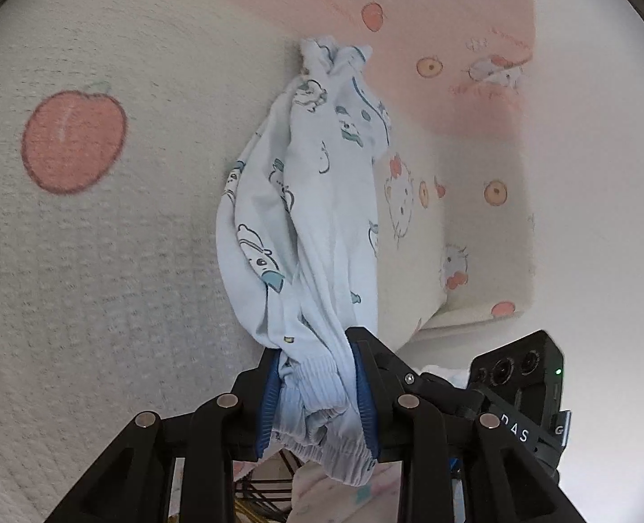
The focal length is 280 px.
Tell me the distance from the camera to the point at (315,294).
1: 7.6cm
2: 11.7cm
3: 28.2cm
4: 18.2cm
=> 2
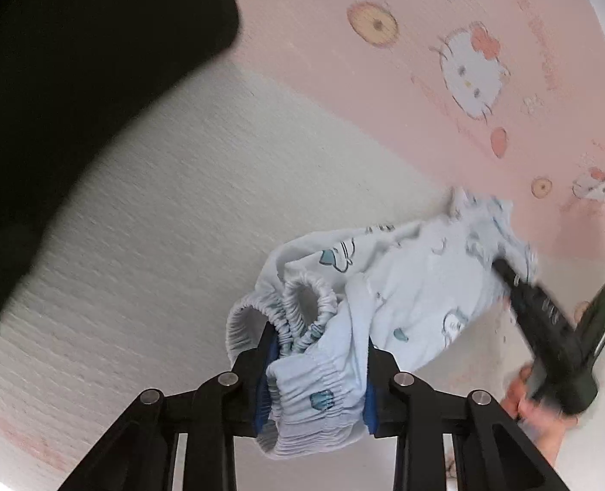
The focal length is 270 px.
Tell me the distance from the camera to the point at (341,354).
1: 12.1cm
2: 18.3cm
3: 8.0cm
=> 3
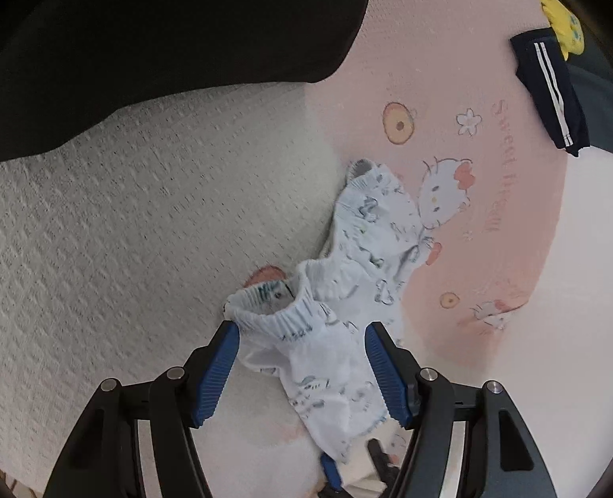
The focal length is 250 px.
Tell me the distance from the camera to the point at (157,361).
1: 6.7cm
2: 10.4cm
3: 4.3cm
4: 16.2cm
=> 2
